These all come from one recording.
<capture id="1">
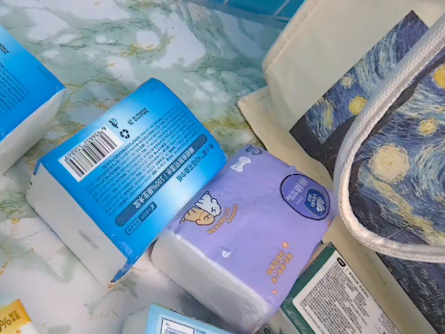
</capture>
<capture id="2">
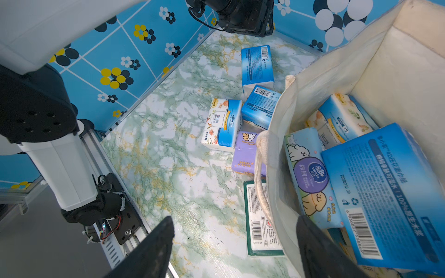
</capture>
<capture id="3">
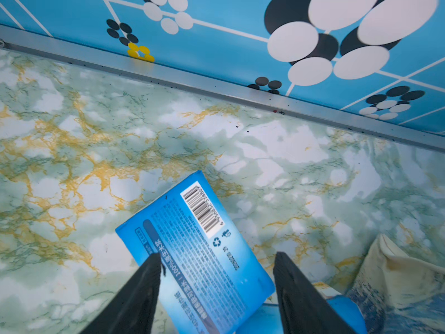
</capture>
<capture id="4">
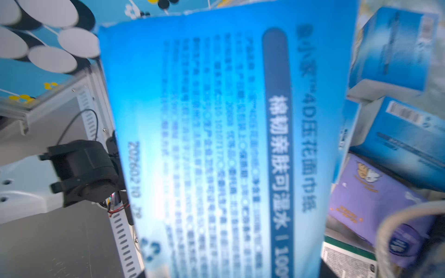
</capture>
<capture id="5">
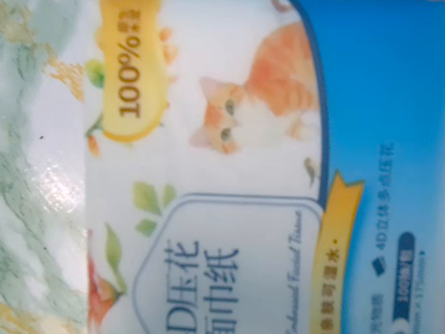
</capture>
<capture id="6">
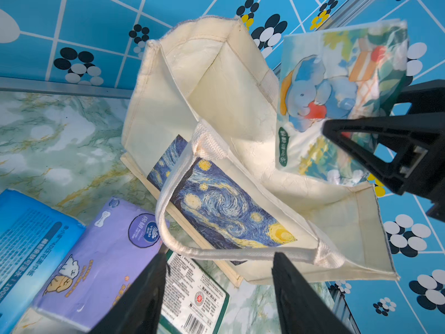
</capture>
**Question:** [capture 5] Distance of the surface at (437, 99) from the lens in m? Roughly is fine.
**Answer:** 0.08 m.

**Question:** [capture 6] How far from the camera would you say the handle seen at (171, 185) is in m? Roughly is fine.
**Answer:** 0.19 m.

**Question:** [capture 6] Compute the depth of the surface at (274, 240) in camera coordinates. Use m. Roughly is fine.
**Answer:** 0.30 m.

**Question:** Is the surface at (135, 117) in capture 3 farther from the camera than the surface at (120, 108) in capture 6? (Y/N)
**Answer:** N.

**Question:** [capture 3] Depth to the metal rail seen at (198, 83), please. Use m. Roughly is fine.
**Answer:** 0.26 m.

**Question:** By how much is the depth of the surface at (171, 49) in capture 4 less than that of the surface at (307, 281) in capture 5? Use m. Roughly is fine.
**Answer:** 0.04 m.

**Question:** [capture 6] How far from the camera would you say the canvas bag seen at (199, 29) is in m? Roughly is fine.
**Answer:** 0.21 m.

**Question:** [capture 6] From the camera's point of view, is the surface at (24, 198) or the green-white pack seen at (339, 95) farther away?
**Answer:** The surface at (24, 198).

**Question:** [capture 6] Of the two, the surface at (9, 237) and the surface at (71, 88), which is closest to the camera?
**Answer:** The surface at (9, 237).

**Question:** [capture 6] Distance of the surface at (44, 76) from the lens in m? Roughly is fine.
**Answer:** 0.33 m.

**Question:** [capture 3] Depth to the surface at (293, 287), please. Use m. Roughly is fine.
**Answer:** 0.07 m.

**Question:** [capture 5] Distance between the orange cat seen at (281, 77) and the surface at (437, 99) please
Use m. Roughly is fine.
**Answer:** 0.03 m.

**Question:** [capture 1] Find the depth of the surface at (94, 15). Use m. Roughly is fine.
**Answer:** 0.44 m.

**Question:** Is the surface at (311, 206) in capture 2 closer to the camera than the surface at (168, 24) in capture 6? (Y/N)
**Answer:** Y.

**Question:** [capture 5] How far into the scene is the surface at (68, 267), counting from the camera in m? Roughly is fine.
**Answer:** 0.17 m.

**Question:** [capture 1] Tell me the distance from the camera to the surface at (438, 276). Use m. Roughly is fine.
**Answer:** 0.40 m.

